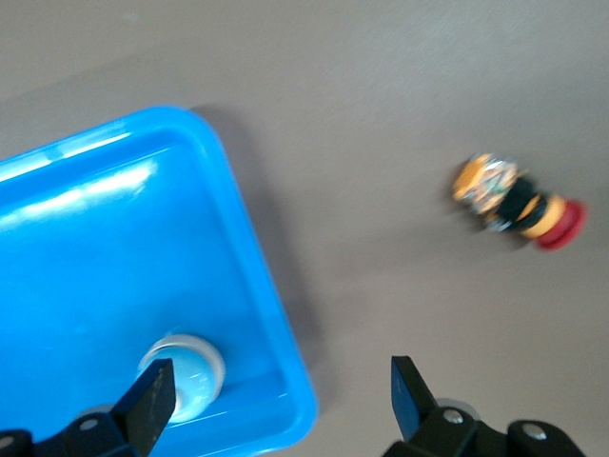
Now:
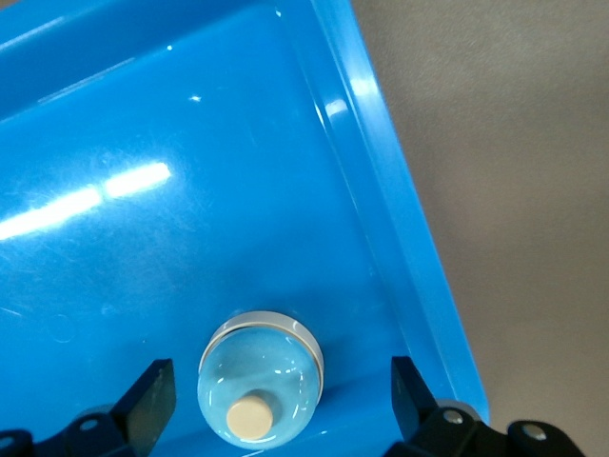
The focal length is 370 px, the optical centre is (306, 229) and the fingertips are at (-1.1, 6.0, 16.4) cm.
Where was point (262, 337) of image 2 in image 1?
[180, 353]
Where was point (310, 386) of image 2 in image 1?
[211, 383]
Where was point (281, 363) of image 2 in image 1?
[191, 370]
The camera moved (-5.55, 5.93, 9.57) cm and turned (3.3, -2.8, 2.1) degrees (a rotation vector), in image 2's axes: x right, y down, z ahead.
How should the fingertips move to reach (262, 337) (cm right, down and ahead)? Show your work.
Same point in image 1: (180, 353)
Lens distortion: small
Without the rotation = (180, 353) rotated by (-3.3, 2.8, -2.1) degrees = (202, 379)
Disparity in x = 202 - 262 = -60 px
Pixels from centre = 202 - 306 = -104 px
Depth = (focal length * move right - pixels from centre * move ahead) / disparity = (370 * (-5.55) - (-104) * 9.57) / (-60) = (-2053.5 - (-995.28)) / (-60) = -1058.22 / (-60) = 17.6 cm
Right of the camera = (x - centre x) * depth / focal length = (262 - 306) * 17.6 / 370 = -2.1 cm
Down from the camera = (y - centre y) * depth / focal length = (337 - 229) * 17.6 / 370 = 5.1 cm
Offset = (right, down, depth) - fingertips = (-2.1, 5.1, 17.6) - (-1.1, 6.0, 16.4) = (-1.0, -0.9, 1.2) cm
Between the fingers? maybe
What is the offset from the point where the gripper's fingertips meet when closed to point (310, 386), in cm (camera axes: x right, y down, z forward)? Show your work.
Same point in image 1: (211, 383)
Lens distortion: small
Without the rotation = (211, 383) rotated by (-3.3, 2.8, -2.1) degrees = (234, 410)
Disparity in x = 234 - 310 = -76 px
Pixels from centre = 234 - 306 = -72 px
Depth = (focal length * move right - pixels from centre * move ahead) / disparity = (370 * (-5.55) - (-72) * 9.57) / (-76) = (-2053.5 - (-689.04)) / (-76) = -1364.46 / (-76) = 18.0 cm
Right of the camera = (x - centre x) * depth / focal length = (310 - 306) * 18.0 / 370 = 0.2 cm
Down from the camera = (y - centre y) * depth / focal length = (386 - 229) * 18.0 / 370 = 7.6 cm
Offset = (right, down, depth) - fingertips = (0.2, 7.6, 18.0) - (-1.1, 6.0, 16.4) = (1.3, 1.6, 1.6) cm
Between the fingers? no
